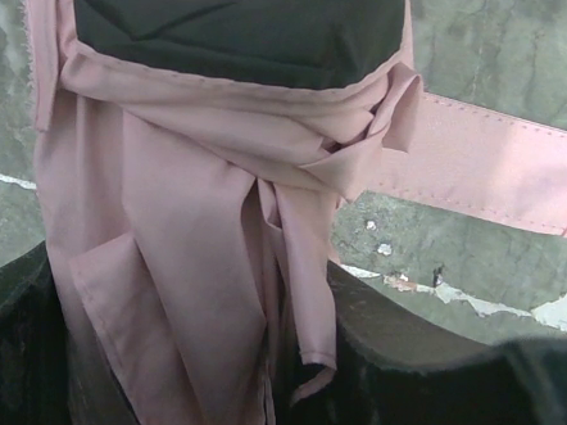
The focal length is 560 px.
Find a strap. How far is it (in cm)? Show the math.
Location: (552, 181)
Opposite edges: (526, 230), (553, 127)
Apparent size = √((553 - 526)² + (230 - 127)²) = 106 px
Actual size ≈ 3.1 cm
Depth = focal length × actual size / apparent size = 560 × 3.1 / 106 = 16.4 cm
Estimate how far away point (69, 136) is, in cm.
9.2
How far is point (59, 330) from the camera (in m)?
0.099
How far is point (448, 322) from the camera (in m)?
0.167
